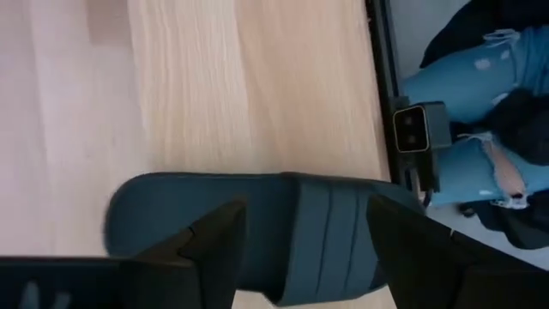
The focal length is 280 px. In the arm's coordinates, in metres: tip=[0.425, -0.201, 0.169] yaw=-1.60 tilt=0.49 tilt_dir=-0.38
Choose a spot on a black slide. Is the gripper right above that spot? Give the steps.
Black slide: pixel (283, 227)
Where the gripper would land: (270, 198)
Offset right in the picture ≈ 0.010 m
Offset up in the picture ≈ -0.020 m
Picture right, in the arm's axes = (cos(yaw), sin(yaw)) = (cos(-1.60), sin(-1.60)) = (-0.029, -1.000)
Picture up, in the arm's axes = (-sin(yaw), cos(yaw)) = (1.000, -0.029)
Move = offset right × picture right + offset up × picture up = 0.010 × (-0.029, -1.000) + (-0.020) × (1.000, -0.029) = (-0.020, -0.009) m
Target = tip + move = (0.425, -0.201) + (-0.020, -0.009) = (0.405, -0.210) m
Distance to move = √((-0.020)² + (-0.009)²) = 0.022 m
Lined up (within 0.02 m)? 0.022 ≥ 0.02, so no
